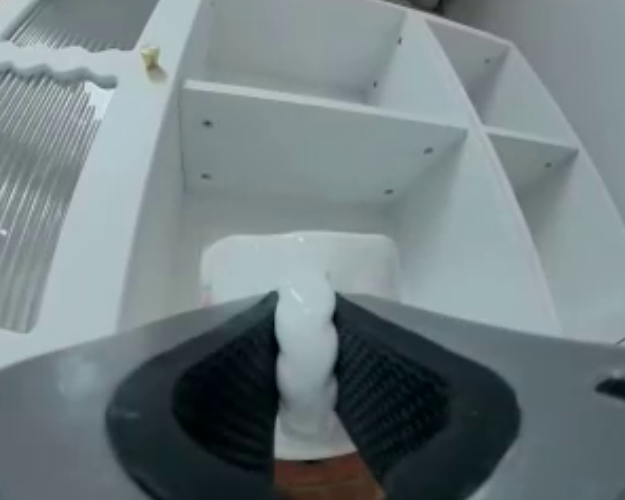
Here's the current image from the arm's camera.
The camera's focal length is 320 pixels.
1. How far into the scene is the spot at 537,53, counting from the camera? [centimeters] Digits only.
82
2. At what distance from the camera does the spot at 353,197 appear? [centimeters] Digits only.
57
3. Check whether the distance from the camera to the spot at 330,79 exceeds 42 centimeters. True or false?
true
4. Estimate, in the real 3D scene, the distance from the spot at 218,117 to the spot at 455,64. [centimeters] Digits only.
60
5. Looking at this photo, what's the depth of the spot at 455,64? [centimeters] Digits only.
62
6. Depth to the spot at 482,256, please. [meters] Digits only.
0.41
